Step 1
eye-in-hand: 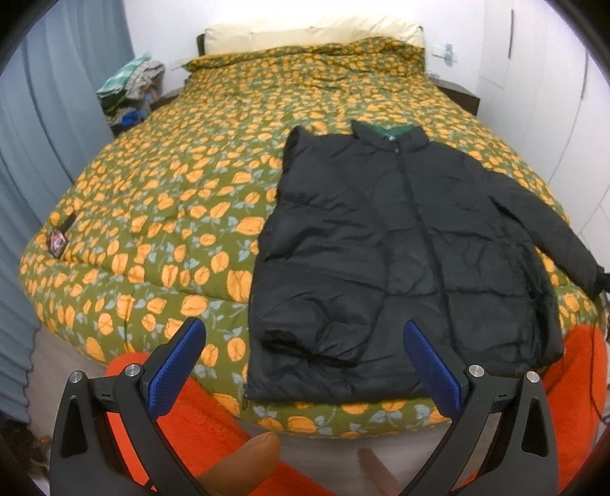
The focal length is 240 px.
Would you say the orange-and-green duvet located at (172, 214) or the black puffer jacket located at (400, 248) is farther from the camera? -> The orange-and-green duvet
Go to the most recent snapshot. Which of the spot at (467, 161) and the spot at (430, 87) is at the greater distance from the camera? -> The spot at (430, 87)
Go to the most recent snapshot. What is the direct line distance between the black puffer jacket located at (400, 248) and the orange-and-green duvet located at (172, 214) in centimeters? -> 43.7cm
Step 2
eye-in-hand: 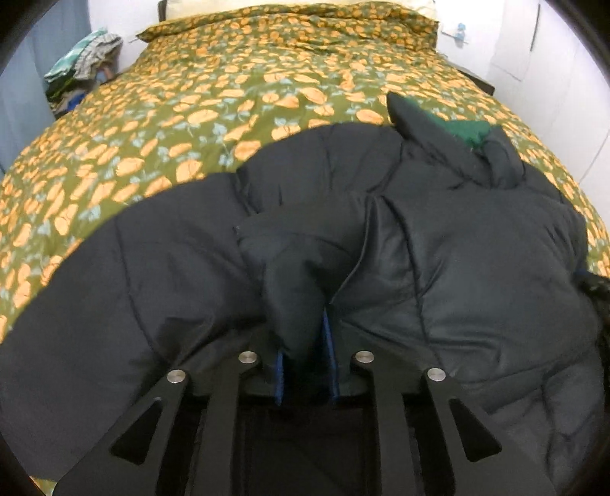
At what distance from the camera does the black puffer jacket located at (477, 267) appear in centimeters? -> 12.2cm
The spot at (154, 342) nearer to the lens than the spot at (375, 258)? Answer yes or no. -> Yes
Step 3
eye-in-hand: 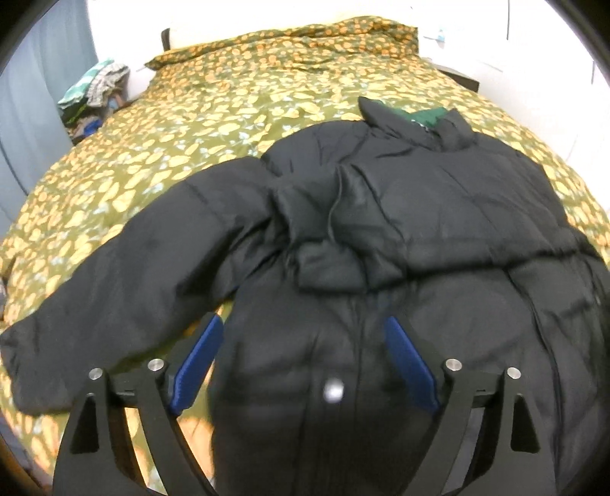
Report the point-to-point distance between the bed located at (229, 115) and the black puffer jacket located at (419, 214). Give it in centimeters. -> 45.6cm
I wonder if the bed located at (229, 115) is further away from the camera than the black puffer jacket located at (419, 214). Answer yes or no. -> Yes
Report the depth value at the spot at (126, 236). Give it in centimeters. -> 19.2cm
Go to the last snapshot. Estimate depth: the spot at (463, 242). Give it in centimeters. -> 15.4cm
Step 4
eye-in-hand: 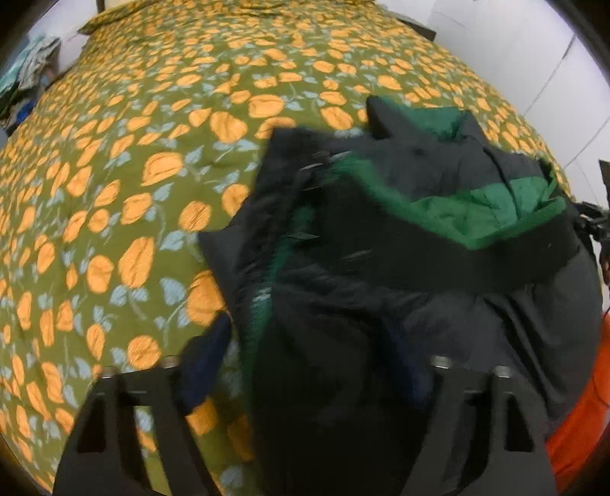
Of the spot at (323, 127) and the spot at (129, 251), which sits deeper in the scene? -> The spot at (323, 127)
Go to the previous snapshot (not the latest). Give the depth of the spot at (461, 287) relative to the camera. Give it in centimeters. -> 14.5cm
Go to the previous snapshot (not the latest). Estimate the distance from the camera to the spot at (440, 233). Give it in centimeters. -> 15.9cm
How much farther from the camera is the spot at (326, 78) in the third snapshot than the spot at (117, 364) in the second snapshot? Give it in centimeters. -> 56.2cm
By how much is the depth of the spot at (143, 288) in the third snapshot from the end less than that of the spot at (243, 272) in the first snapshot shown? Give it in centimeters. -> 24.6cm
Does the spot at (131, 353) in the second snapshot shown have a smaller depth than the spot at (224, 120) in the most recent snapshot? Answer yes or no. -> Yes
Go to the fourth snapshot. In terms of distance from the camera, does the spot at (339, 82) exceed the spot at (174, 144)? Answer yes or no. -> Yes
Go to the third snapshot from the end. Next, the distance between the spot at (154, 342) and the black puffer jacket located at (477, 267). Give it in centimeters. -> 18.9cm
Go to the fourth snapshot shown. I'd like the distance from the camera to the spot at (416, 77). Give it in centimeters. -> 33.9cm
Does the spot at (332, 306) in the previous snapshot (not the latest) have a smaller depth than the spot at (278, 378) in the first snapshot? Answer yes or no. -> Yes
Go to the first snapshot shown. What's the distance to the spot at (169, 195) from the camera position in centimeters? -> 47.3cm
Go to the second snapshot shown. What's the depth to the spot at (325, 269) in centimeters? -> 10.5cm
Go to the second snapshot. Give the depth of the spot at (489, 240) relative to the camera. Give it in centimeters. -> 13.6cm
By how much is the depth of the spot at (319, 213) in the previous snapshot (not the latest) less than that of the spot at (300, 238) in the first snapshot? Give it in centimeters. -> 10.4cm
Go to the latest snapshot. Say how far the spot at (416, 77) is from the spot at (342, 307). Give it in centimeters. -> 49.8cm
